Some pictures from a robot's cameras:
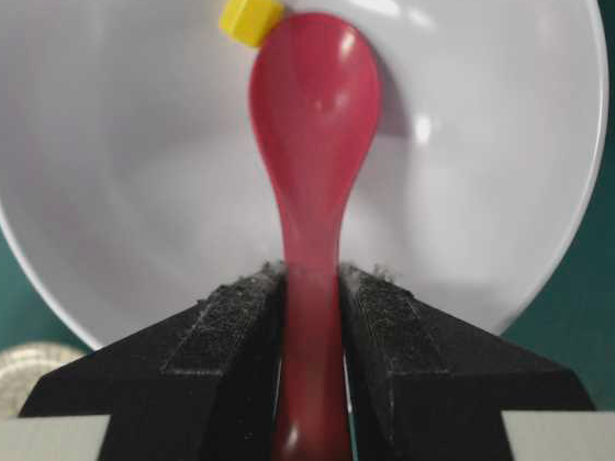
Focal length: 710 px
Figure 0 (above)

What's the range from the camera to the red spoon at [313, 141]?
7.2 inches.
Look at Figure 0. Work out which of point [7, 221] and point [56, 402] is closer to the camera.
Point [56, 402].
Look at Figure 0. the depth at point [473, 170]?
8.0 inches.
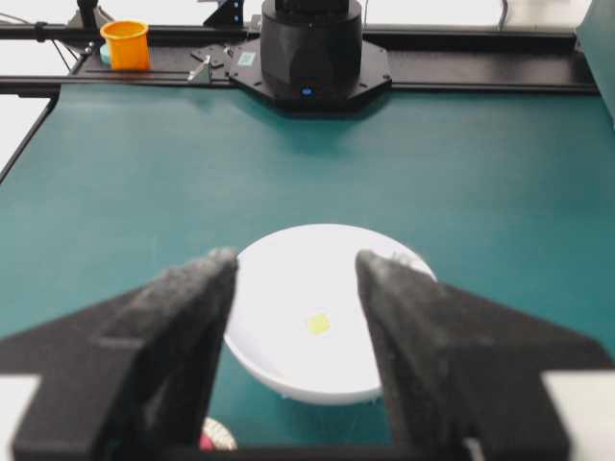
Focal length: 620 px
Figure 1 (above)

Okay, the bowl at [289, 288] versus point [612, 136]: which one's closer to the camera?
The bowl at [289, 288].
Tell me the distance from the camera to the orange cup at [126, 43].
32.4 inches.
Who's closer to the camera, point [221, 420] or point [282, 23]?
Point [221, 420].
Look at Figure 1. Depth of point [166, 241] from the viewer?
22.0 inches.
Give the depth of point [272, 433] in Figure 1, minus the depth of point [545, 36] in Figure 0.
9.0 inches.
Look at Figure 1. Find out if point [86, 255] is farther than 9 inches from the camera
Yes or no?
Yes.
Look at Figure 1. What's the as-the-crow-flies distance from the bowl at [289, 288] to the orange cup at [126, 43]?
20.0 inches.
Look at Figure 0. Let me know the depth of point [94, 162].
8.0 inches.
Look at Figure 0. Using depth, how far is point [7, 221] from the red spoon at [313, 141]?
3.1 inches.
